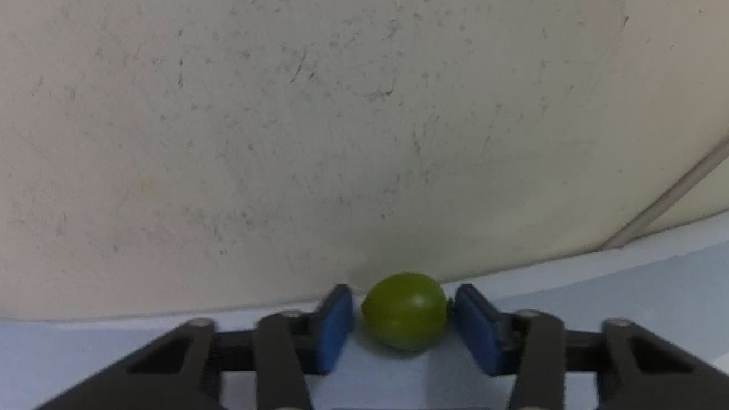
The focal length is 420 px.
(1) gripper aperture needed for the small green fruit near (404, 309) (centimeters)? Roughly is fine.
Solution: About 3 centimetres.
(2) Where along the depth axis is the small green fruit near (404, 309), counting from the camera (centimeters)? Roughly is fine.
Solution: About 13 centimetres.
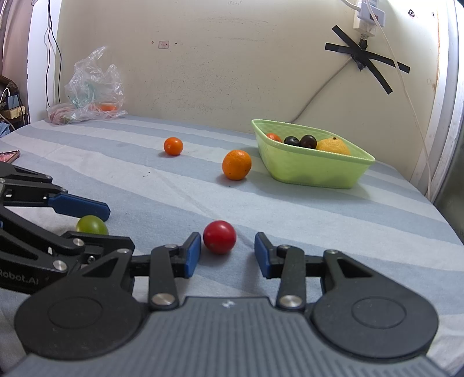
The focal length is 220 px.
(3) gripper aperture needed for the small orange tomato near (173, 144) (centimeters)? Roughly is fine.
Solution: About 3 centimetres.
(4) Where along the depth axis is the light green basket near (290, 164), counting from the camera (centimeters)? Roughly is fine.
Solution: About 25 centimetres.
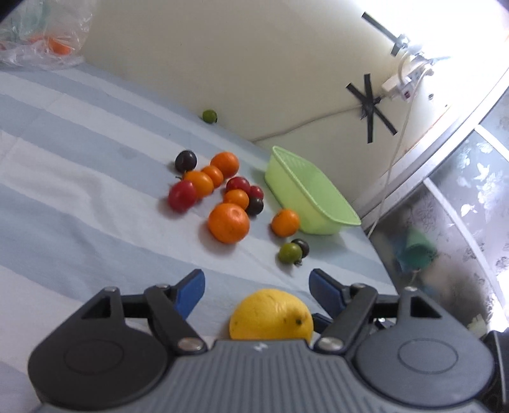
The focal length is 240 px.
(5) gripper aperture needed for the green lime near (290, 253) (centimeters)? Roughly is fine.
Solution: About 3 centimetres.
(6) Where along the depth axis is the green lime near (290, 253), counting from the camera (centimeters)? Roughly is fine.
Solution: About 27 centimetres.
